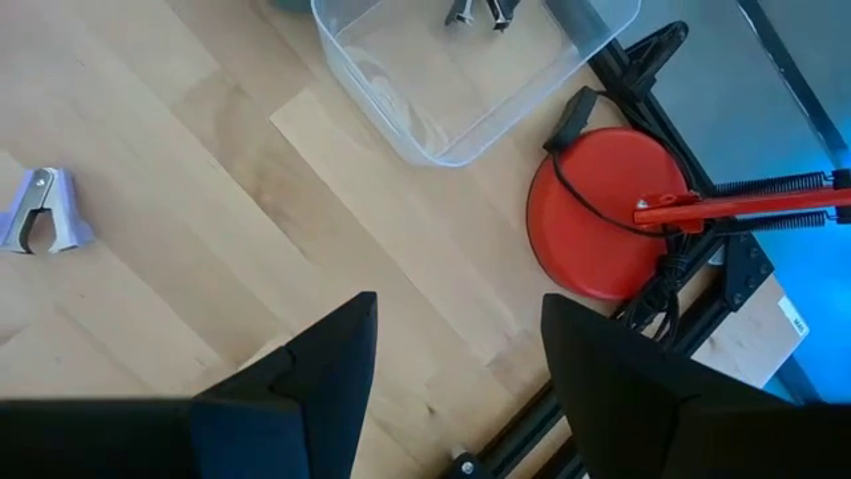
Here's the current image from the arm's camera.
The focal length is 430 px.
(1) what depth is the purple staple remover at (45, 192) at
Report lengths in cm.
Solution: About 26.9 cm.
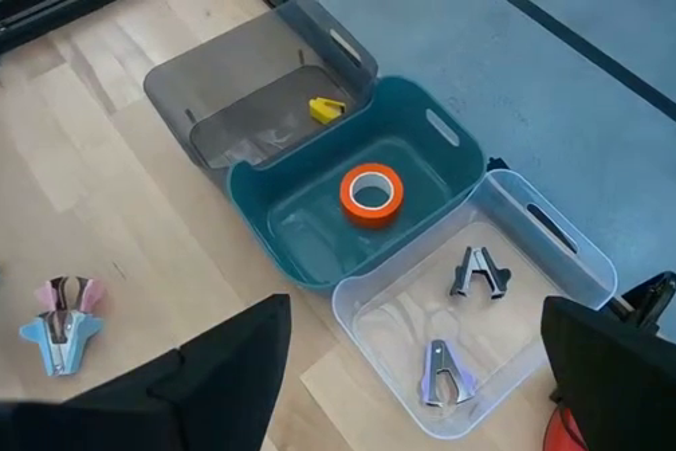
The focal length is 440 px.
(2) what depth is the teal bin at (404, 134) at
Report lengths in cm.
Solution: About 46.1 cm.
